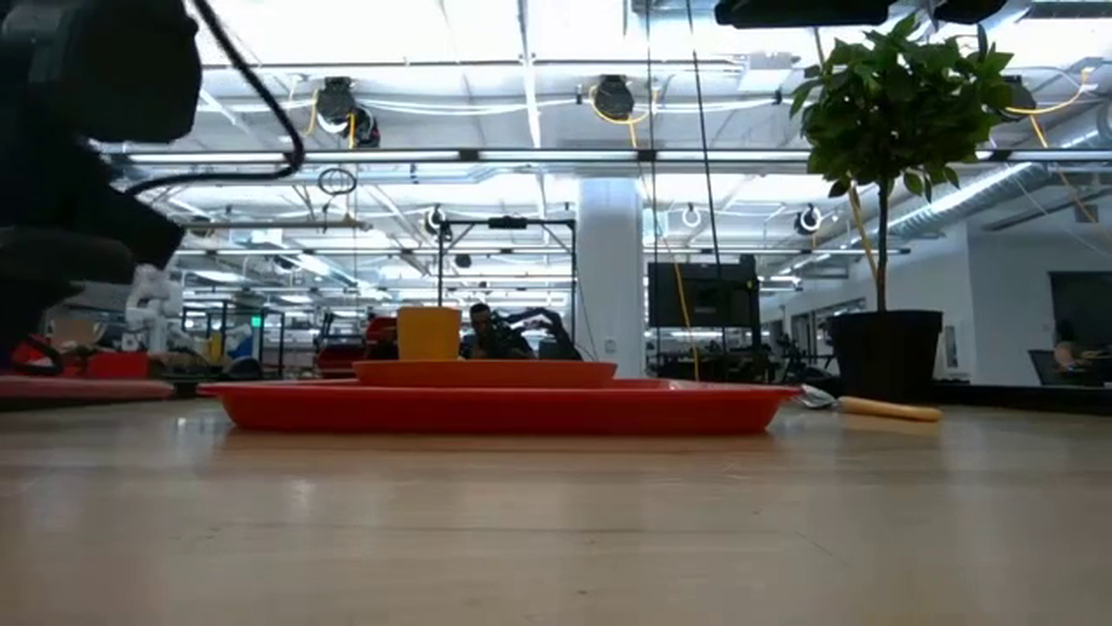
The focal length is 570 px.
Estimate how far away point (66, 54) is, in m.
0.249
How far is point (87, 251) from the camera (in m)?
0.265
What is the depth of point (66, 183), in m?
0.310
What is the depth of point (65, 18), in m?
0.246
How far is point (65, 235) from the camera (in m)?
0.257
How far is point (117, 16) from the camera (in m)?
0.255
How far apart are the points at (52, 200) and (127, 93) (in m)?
0.093
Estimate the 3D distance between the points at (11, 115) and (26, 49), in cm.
4.4
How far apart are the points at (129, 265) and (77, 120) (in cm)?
9.9
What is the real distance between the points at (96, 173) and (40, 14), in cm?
8.8
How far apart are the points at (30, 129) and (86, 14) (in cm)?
8.9
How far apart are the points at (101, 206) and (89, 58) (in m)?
0.106
